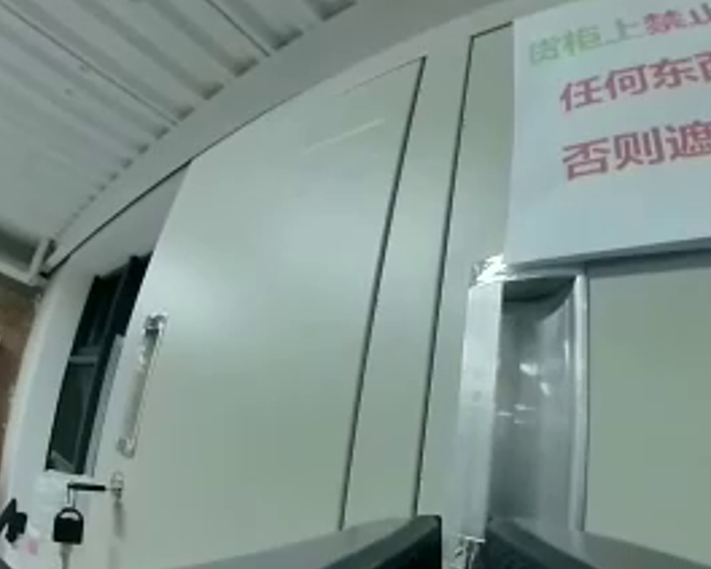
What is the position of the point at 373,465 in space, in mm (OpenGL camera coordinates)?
(4, -65, -140)

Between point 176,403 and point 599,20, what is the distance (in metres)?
0.315

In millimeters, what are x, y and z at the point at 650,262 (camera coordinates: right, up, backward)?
(87, 8, -101)

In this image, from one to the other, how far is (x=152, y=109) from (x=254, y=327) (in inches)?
84.35

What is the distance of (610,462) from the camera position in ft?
0.287

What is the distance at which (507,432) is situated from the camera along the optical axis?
0.364 feet

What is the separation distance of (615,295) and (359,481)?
11.1 centimetres

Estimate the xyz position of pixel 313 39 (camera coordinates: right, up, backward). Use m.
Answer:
(-0.178, 0.862, -1.377)

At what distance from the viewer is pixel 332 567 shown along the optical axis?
0.243ft

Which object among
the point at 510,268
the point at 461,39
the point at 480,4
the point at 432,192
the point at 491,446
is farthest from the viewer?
the point at 480,4

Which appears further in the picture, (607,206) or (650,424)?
(607,206)

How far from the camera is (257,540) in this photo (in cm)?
16.4

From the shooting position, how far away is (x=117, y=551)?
248 mm

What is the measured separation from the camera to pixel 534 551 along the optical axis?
73 millimetres

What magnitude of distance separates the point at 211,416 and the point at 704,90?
0.273 m

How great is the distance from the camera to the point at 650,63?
0.414ft

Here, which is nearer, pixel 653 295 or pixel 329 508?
pixel 653 295

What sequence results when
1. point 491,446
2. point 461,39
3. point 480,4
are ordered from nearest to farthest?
point 491,446
point 461,39
point 480,4

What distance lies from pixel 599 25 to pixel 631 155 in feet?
0.286

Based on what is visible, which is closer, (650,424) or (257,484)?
(650,424)

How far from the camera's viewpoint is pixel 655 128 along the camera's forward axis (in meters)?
0.114

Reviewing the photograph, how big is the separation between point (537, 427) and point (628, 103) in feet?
0.410

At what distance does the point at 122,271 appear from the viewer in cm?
311.6
